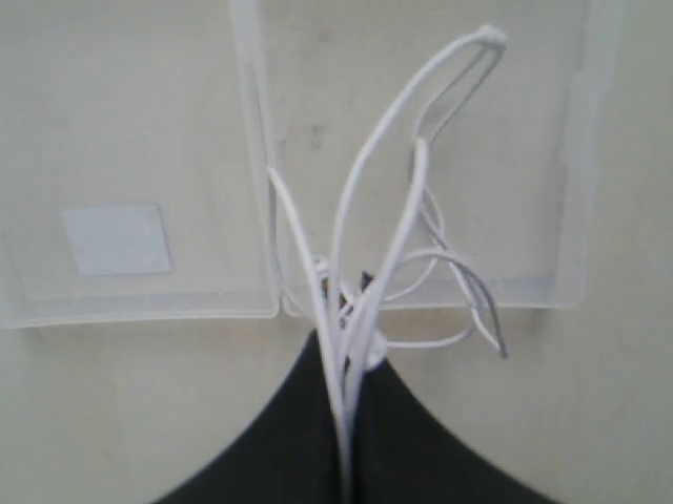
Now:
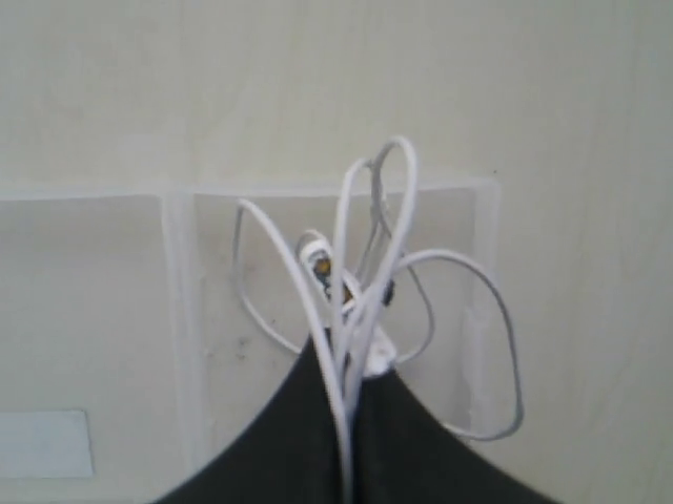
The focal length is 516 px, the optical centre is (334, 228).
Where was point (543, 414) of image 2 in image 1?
[642, 202]
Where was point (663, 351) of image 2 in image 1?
out of view
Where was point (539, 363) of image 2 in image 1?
[647, 145]
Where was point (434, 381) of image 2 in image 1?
[526, 168]
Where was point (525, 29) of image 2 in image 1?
out of view
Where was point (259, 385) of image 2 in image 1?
[335, 176]
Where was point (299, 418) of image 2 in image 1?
on the gripper
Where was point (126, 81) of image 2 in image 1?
out of view
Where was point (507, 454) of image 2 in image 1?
[597, 245]
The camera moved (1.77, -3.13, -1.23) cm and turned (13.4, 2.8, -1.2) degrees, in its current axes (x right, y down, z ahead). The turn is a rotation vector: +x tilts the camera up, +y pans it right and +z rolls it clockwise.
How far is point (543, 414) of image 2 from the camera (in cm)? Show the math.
Same point in image 1: (642, 202)
Lens distortion: small
With the camera's turn undone = (642, 202) rotated by (-13.4, -2.8, 1.2) degrees = (613, 329)
Shift in y = 329 - 414 = -85 px
Pixels from centre = 329 - 228 = 101 px
Depth = (focal length * move down - pixels from centre * move ahead) / shift = (516 * (-3.13) - 101 * (-1.23)) / (-85) = (-1615.08 - (-124.23)) / (-85) = -1490.85 / (-85) = 17.5 cm
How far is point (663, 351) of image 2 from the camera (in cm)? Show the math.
Same point in image 1: out of view, so can't triangulate
Depth: about 17.8 cm
